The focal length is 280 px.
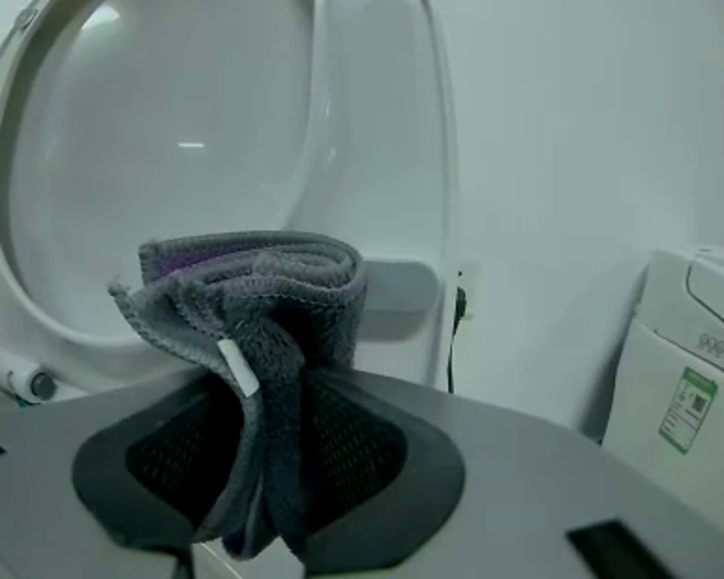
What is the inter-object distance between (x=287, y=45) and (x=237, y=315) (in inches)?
5.41

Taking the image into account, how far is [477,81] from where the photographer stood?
0.344 metres

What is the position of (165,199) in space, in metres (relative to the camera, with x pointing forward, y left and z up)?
(0.120, 0.103, 0.045)

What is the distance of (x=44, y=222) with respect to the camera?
10.8 centimetres

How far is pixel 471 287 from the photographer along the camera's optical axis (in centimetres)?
41.6

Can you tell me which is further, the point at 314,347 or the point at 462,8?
the point at 462,8

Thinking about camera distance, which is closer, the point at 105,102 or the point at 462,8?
the point at 105,102

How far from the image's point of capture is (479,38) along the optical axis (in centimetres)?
32.6

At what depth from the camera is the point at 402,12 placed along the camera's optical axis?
106 millimetres

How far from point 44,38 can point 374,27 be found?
257 millimetres

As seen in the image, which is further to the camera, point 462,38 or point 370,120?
point 462,38

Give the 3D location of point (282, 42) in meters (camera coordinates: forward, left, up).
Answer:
(0.109, 0.034, 0.129)

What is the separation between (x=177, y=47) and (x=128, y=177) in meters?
0.087

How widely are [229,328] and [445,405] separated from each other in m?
0.068

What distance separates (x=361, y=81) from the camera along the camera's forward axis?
111 millimetres

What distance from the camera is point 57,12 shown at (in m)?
0.064

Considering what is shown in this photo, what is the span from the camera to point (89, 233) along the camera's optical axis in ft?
0.384
